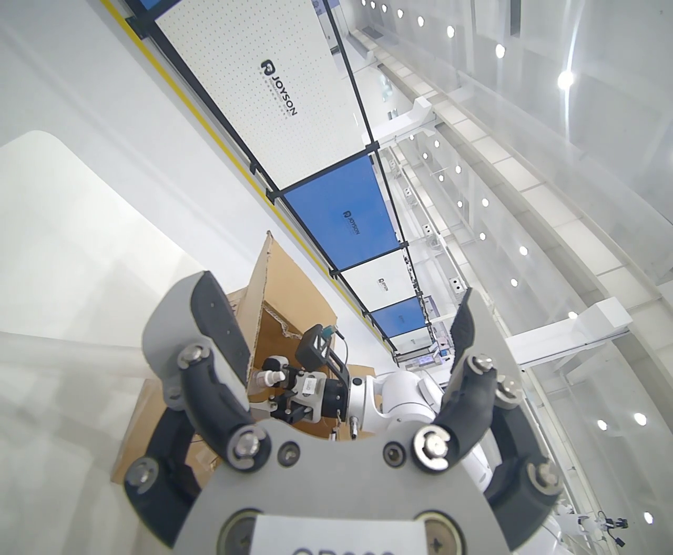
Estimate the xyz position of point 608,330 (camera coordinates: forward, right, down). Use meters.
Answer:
(3.893, 4.493, 0.888)

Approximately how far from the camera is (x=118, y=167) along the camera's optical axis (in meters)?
1.10

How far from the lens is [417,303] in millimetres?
4253

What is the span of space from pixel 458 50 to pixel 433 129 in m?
1.82

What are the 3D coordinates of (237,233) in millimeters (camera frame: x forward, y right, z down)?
(1807, -750, -326)

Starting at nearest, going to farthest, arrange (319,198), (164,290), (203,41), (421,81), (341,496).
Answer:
(341,496) → (164,290) → (203,41) → (319,198) → (421,81)

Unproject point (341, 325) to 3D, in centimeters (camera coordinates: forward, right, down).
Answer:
(317.4, 0.7, 60.3)

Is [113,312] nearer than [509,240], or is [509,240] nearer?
[113,312]

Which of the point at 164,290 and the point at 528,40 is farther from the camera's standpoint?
the point at 528,40

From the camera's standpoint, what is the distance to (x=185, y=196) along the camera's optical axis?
4.749 ft

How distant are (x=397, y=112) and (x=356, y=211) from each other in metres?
6.17

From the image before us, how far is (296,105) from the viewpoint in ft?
6.28

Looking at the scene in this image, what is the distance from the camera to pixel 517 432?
0.07 m

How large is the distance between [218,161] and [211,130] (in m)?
0.29

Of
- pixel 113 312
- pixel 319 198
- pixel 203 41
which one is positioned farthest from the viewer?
pixel 319 198

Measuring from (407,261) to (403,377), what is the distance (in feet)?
10.58

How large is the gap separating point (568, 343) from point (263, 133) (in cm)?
581.5

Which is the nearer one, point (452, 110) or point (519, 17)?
point (519, 17)

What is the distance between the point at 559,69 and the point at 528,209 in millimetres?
2606

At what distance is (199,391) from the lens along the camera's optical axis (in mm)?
73

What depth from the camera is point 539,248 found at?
525.9 centimetres

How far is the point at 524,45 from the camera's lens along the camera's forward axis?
421.4cm

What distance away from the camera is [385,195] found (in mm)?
3092
